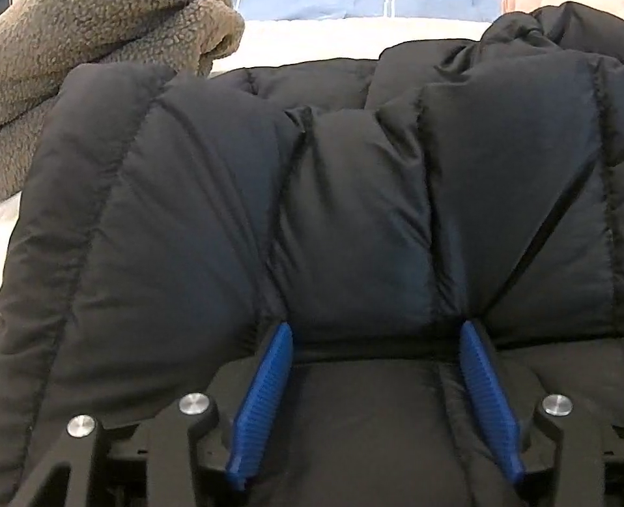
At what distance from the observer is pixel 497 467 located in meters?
0.072

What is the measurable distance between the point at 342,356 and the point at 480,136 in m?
0.077

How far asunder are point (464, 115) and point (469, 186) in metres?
0.022

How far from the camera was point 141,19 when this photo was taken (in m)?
0.200

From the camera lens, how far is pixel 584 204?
0.309ft

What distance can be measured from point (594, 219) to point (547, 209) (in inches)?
0.61

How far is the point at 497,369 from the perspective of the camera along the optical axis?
88 millimetres

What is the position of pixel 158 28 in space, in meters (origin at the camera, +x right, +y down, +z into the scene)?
(-0.104, -0.139, 0.213)

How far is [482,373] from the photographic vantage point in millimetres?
91

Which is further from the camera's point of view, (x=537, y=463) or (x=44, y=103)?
(x=44, y=103)

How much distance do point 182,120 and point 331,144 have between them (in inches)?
1.86

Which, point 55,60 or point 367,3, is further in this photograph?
point 367,3

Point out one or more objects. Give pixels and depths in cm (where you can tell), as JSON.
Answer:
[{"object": "brown fleece", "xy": [79, 60]}, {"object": "black puffer jacket", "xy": [438, 179], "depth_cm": 11.0}]

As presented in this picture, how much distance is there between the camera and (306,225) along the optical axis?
0.387 ft

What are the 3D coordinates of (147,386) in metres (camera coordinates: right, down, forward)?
(-0.046, 0.037, 0.100)

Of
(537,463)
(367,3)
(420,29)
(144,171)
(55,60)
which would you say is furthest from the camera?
(367,3)

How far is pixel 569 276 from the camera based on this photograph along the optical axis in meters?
0.096

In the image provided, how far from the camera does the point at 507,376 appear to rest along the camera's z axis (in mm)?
85
